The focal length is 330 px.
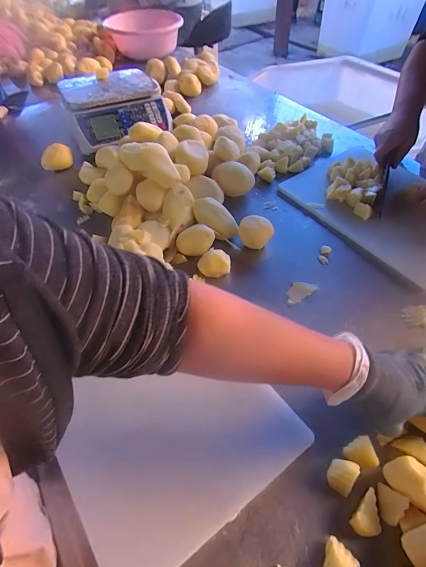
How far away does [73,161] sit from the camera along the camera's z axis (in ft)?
2.597

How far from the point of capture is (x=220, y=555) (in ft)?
1.046

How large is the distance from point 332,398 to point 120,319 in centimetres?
22.3

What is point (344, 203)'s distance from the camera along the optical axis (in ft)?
2.096

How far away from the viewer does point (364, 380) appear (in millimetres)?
302

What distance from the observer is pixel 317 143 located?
757mm

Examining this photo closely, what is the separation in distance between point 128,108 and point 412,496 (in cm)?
89.5

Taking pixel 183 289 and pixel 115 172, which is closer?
pixel 183 289

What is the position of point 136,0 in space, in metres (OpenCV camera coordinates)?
(-0.386, -1.437, 1.698)

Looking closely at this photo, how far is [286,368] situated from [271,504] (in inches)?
6.65

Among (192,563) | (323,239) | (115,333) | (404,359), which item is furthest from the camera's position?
(323,239)

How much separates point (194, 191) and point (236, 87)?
0.621 metres

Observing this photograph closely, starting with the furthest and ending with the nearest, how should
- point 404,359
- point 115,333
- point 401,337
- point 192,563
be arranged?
point 401,337 > point 404,359 > point 192,563 > point 115,333

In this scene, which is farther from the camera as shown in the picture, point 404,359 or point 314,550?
point 404,359

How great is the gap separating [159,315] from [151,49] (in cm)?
132.8

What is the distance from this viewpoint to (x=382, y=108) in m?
1.370

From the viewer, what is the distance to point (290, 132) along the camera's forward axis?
79.2 centimetres

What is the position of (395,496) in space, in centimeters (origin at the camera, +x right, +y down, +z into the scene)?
(18.6, 21.8, 32.6)

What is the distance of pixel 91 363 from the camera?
21.3cm

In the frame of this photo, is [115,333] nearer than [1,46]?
Yes

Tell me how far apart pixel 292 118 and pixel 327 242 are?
458 mm

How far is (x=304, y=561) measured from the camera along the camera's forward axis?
1.023ft

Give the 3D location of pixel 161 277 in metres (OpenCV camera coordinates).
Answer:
(-0.039, -0.004, 0.246)
